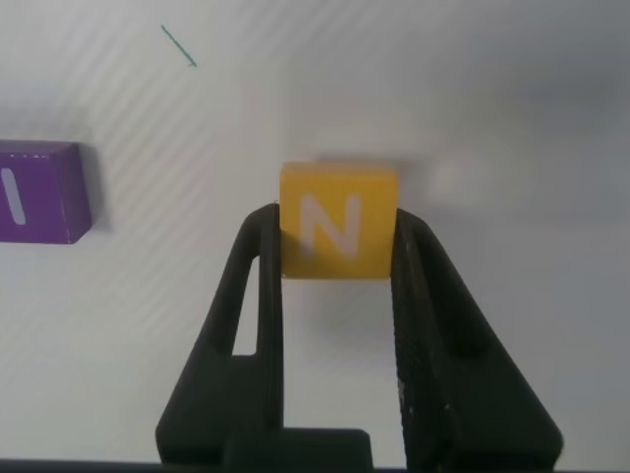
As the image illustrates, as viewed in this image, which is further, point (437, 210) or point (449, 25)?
point (437, 210)

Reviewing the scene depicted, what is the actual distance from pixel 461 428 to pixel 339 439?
1.9 centimetres

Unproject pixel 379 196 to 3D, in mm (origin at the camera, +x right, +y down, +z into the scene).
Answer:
(17, -10, 110)

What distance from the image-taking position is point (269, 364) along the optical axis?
0.250ft

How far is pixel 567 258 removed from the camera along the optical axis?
0.149 m

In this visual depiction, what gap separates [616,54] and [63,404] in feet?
0.758

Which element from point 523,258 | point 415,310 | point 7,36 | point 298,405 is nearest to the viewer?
point 415,310

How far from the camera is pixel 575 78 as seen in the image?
4.90 inches

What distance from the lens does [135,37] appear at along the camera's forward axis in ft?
0.384

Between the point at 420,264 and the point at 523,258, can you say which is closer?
the point at 420,264

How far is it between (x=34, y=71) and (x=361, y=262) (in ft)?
0.355

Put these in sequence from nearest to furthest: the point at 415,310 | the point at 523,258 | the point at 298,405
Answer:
the point at 415,310 < the point at 523,258 < the point at 298,405

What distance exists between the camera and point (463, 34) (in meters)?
0.119

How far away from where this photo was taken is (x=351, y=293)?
153mm

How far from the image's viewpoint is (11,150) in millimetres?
118

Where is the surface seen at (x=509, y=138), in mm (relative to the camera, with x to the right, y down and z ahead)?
(59, -30, 131)

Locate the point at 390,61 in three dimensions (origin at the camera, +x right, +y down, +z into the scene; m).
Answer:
(0.021, -0.049, 0.121)

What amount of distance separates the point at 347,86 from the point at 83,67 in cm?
7.6

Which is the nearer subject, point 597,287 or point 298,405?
point 597,287

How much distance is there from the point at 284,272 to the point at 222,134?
0.155 feet

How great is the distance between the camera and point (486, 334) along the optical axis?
8.3 centimetres

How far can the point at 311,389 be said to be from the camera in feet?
0.563

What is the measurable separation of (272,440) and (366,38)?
0.342ft
